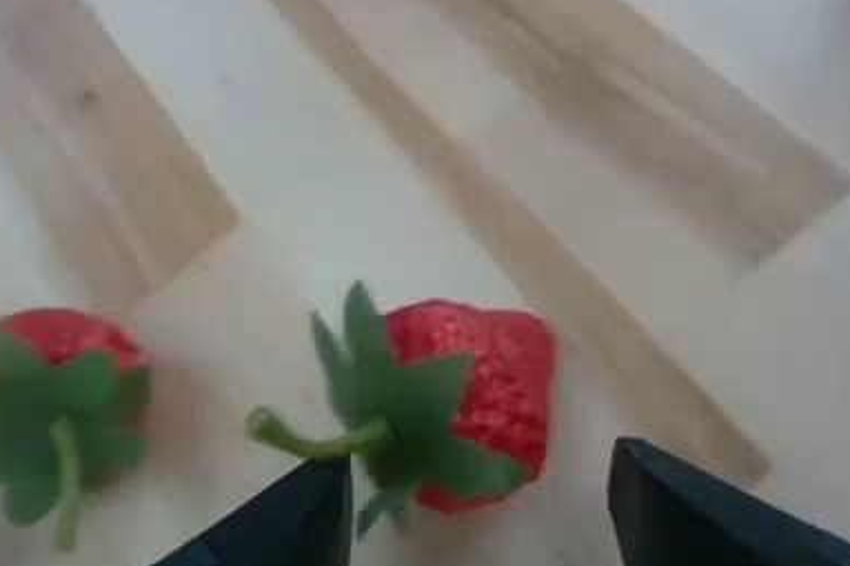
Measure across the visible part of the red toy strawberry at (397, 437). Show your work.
Physical span ≈ 3.3 cm
Endpoints: (385, 513), (419, 302)
Apparent span = √((419 − 385)² + (513 − 302)²) = 214 px
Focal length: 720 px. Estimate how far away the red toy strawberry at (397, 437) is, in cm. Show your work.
Distance from the camera = focal length × physical span ÷ apparent span = 720 × 3.3 ÷ 214 = 11.1 cm
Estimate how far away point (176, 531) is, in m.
0.132
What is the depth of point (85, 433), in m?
0.119
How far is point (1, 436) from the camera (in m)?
0.117
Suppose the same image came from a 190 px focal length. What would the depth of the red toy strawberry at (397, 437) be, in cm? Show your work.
Distance from the camera = focal length × physical span ÷ apparent span = 190 × 3.3 ÷ 214 = 2.9 cm
